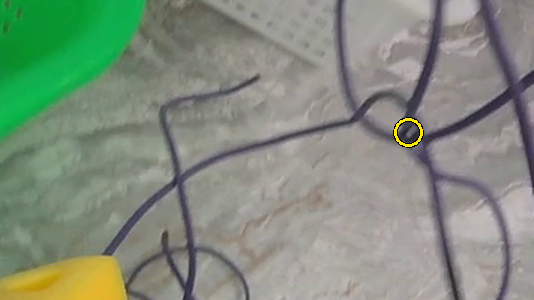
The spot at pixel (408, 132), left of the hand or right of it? Right
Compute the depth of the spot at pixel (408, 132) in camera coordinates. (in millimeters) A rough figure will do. About 371 mm
